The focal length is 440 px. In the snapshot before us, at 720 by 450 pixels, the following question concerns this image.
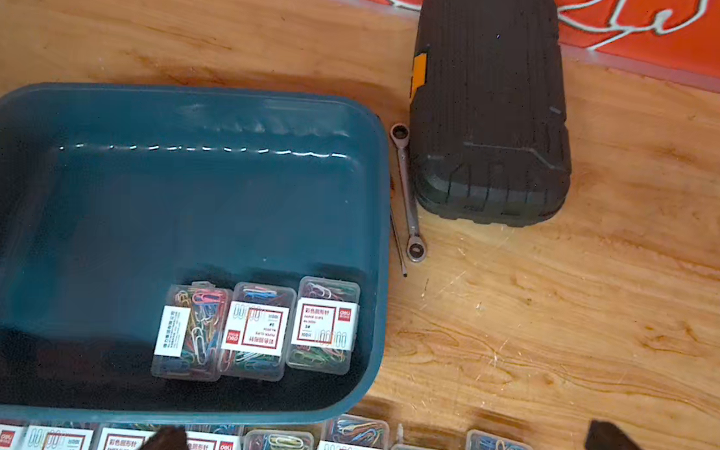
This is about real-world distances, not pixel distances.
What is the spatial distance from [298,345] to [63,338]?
0.204m

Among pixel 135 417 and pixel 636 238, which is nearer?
pixel 135 417

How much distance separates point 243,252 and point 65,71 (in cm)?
29.5

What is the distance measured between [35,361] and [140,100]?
0.225 meters

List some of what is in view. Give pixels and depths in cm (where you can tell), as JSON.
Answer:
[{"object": "black hard case", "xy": [490, 104], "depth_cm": 38.9}, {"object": "small wrench", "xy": [407, 189]}]

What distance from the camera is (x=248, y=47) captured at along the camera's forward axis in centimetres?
50.3

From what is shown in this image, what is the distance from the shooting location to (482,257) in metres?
0.411

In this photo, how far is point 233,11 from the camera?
0.523 metres

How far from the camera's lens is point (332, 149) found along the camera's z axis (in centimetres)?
44.1

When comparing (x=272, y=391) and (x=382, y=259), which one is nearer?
(x=382, y=259)

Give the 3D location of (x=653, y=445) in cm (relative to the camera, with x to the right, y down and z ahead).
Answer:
(24.5, 17.0, 35.5)

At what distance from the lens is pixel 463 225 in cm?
42.3

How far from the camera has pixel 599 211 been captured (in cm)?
42.4

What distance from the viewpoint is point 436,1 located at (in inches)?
17.16

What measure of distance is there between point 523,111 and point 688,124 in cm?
22.4

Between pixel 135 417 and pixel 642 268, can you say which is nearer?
pixel 135 417

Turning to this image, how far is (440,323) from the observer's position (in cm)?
39.2

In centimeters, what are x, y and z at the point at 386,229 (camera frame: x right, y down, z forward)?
(2.2, 0.3, 34.1)
